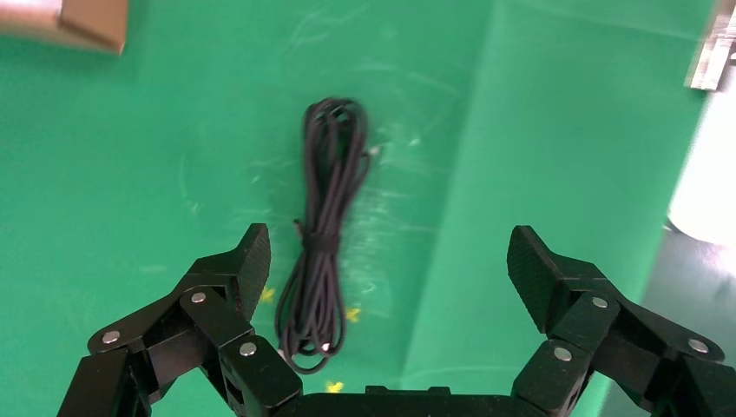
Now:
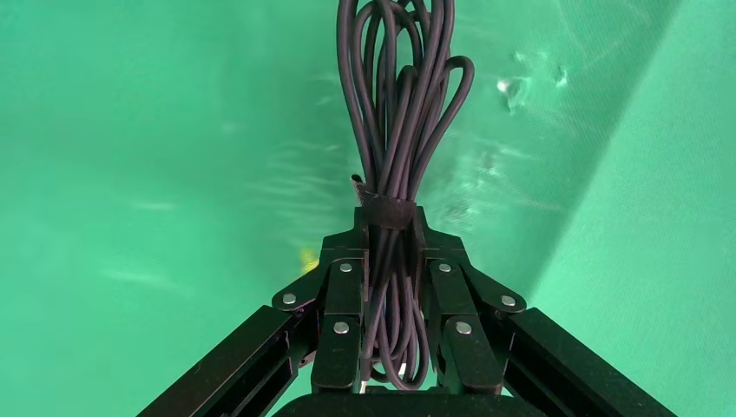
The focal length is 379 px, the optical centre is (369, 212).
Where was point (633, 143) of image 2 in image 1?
[472, 176]
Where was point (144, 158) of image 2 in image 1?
[137, 235]
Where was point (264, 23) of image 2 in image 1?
[207, 133]
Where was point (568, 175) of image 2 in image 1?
[432, 204]
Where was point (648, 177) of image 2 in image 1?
[488, 197]
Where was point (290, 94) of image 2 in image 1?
[231, 177]
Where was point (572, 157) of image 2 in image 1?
[432, 191]
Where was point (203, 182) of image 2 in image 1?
[180, 245]
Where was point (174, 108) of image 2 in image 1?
[154, 197]
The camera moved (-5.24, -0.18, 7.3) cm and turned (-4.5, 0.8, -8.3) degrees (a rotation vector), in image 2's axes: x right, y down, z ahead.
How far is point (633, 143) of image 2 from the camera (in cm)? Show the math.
Same point in image 1: (472, 176)
Lens distortion: small
Corrected for the turn = (472, 176) rotated by (4.5, -0.8, 8.3) degrees = (474, 161)
Shift in x = 474 - 633 = -159 px
Pixels from centre = 474 - 369 = 105 px
Depth = (focal length * move right - pixels from centre * move ahead) / shift = (379 * (-5.24) - 105 * 7.3) / (-159) = (-1985.96 - 766.5) / (-159) = -2752.46 / (-159) = 17.3 cm
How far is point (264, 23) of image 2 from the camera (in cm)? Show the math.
Same point in image 1: (207, 133)
Lens distortion: small
Corrected for the turn = (207, 133) rotated by (4.5, -0.8, 8.3) degrees = (213, 77)
Shift in y = 77 - 23 = 54 px
Pixels from centre = 77 - 212 = -135 px
Depth = (focal length * move down - pixels from centre * move ahead) / shift = (379 * (-0.18) - (-135) * 7.3) / 54 = (-68.22 - (-985.5)) / 54 = 917.28 / 54 = 17.0 cm
